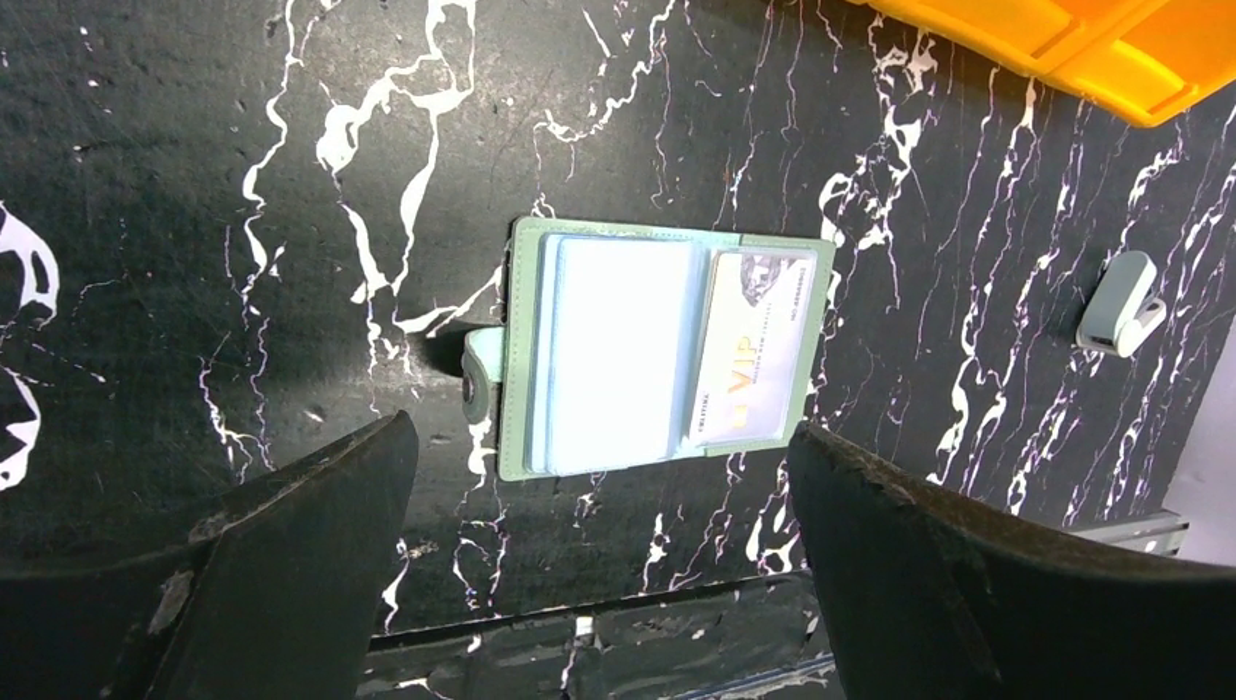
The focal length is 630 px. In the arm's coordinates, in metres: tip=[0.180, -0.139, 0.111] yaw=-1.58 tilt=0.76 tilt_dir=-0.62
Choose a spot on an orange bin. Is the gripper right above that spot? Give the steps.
Orange bin: at (1139, 54)
Going straight down, the gripper lands at: (476, 341)
Offset right in the image ≈ 0.311 m
Offset up in the image ≈ 0.114 m
Image right, in the arm's axes = (cos(yaw), sin(yaw)) = (cos(-1.58), sin(-1.58)) = (-0.009, -1.000)
Image up, in the arm's axes = (-sin(yaw), cos(yaw)) = (1.000, -0.009)
Move = offset right × image right + offset up × image up = 0.311 × (-0.009, -1.000) + 0.114 × (1.000, -0.009) = (0.111, -0.312) m
New position = tip + move = (0.180, -0.139) + (0.111, -0.312) = (0.291, -0.451) m
Length of the move = √(0.111² + (-0.312)²) = 0.331 m
Lined up (within 0.02 m)? 0.331 ≥ 0.02, so no
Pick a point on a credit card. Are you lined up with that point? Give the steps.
Credit card: at (761, 280)
Going straight down, the gripper lands at: (476, 341)
Offset right in the image ≈ 0.128 m
Offset up in the image ≈ 0.013 m
Image right, in the arm's axes = (cos(yaw), sin(yaw)) = (cos(-1.58), sin(-1.58)) = (-0.009, -1.000)
Image up, in the arm's axes = (-sin(yaw), cos(yaw)) = (1.000, -0.009)
Move = offset right × image right + offset up × image up = 0.128 × (-0.009, -1.000) + 0.013 × (1.000, -0.009) = (0.012, -0.128) m
New position = tip + move = (0.180, -0.139) + (0.012, -0.128) = (0.192, -0.267) m
Length of the move = √(0.012² + (-0.128)²) = 0.129 m
Lined up (within 0.02 m)? 0.129 ≥ 0.02, so no
